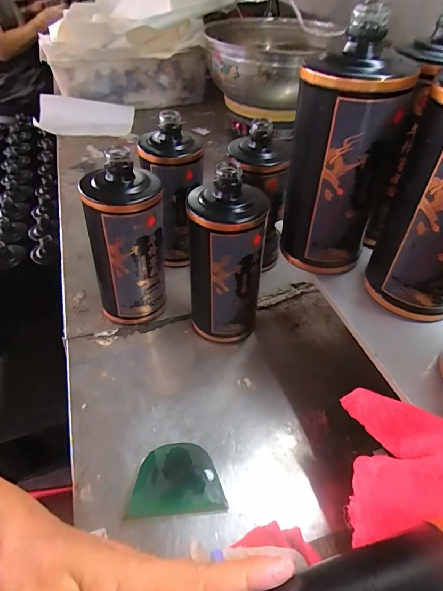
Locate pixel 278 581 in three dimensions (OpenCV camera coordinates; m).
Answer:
(0.027, 0.137, 0.173)

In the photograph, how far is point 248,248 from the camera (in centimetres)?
34.1

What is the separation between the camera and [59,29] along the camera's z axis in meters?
0.755

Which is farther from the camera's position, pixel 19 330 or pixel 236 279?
pixel 19 330

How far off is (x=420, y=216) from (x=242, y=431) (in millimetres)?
243

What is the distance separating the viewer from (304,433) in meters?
0.349

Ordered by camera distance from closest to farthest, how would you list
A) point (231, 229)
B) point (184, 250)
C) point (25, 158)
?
point (231, 229) → point (184, 250) → point (25, 158)

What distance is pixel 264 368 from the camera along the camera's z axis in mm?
401

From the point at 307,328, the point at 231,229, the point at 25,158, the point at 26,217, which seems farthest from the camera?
the point at 25,158

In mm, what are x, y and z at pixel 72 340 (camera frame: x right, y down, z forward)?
(-174, 52, 423)

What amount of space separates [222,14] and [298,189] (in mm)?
791

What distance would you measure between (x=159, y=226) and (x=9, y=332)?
22.75 inches

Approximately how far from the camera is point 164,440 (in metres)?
0.341

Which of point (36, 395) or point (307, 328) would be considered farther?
point (36, 395)

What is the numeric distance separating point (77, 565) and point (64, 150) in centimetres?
84.0

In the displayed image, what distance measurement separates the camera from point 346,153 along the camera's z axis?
25.8cm

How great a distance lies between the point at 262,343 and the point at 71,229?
358 millimetres

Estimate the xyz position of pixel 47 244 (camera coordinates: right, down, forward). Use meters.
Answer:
(-0.361, -0.106, 0.750)

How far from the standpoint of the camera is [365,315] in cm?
30.3

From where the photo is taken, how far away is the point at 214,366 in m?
0.402

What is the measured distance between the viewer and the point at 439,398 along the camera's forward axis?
0.816 feet

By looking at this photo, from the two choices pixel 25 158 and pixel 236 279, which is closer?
pixel 236 279

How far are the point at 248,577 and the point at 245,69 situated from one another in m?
0.731
